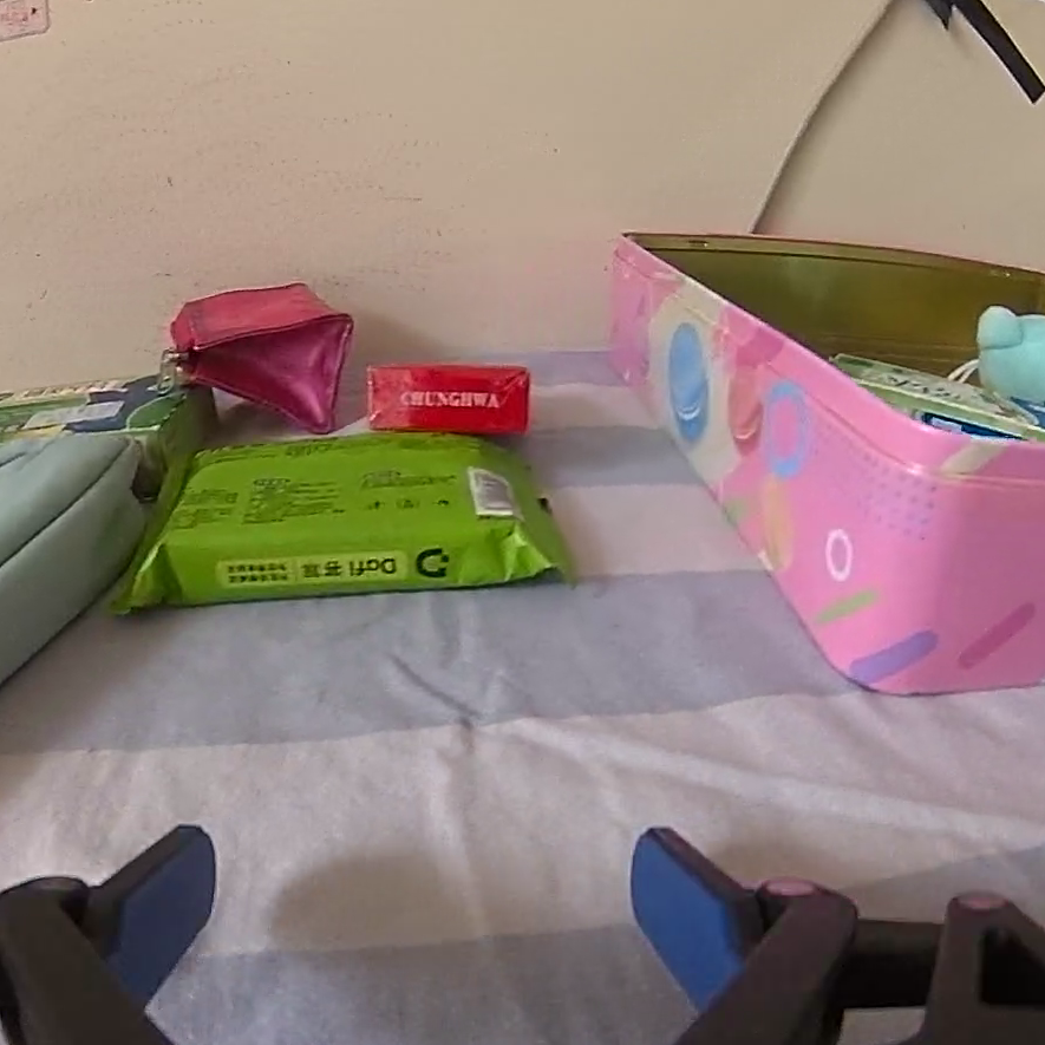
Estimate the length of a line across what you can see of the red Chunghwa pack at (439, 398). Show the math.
Real size ~ 5.7 cm
Edges: (366, 397), (529, 401)
Size in the image = sqrt((529 - 366)**2 + (401 - 397)**2) = 163 px
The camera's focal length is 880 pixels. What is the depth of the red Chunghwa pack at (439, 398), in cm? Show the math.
Distance = focal length * real size / size in the image = 880 * 5.7 / 163 = 30.8 cm
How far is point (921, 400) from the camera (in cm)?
30.9
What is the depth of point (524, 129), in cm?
40.4
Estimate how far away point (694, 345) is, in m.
0.30
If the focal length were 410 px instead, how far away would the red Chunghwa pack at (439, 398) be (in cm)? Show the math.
Distance = focal length * real size / size in the image = 410 * 5.7 / 163 = 14.3 cm
